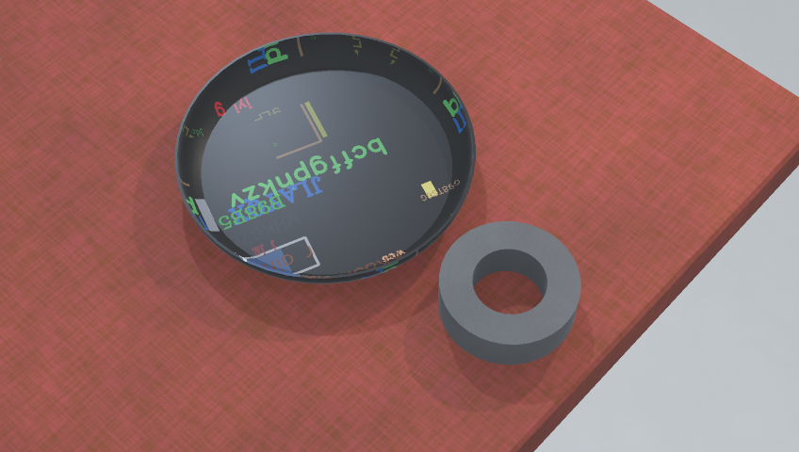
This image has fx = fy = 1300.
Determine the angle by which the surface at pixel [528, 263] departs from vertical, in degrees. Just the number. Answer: 0
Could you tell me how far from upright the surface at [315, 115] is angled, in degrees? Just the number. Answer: 90
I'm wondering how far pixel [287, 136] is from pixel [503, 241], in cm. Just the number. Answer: 11.9
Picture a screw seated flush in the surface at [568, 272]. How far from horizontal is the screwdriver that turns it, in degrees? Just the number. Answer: 90
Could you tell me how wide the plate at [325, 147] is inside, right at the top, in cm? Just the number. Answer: 13.4
